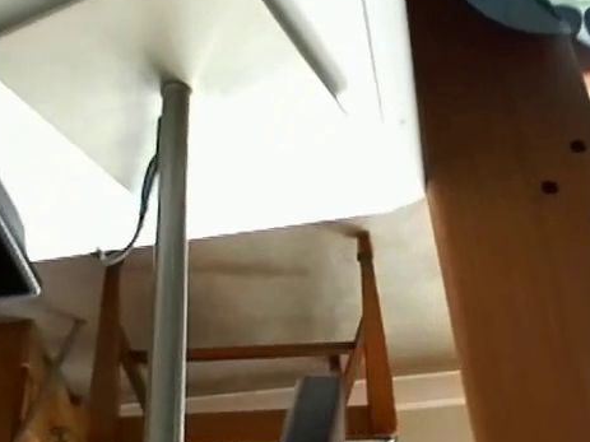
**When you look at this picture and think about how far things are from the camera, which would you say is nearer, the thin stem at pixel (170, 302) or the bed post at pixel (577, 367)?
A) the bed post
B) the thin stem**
B

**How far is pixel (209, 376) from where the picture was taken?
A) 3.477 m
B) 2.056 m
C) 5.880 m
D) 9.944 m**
B

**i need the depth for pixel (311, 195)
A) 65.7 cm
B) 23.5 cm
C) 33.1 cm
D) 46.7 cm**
A

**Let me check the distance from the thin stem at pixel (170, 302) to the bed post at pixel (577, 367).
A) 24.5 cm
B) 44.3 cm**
A

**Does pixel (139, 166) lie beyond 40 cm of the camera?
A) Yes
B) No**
A

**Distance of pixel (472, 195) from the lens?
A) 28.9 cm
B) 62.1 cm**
B

